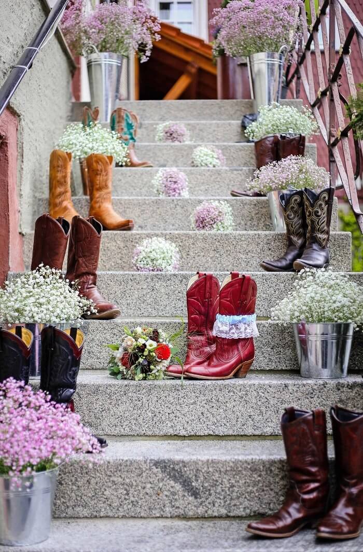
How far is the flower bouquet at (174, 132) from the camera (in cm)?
439.1
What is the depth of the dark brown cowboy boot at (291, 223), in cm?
283.2
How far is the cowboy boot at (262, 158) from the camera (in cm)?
368.6
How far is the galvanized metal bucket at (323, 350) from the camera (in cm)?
209.4
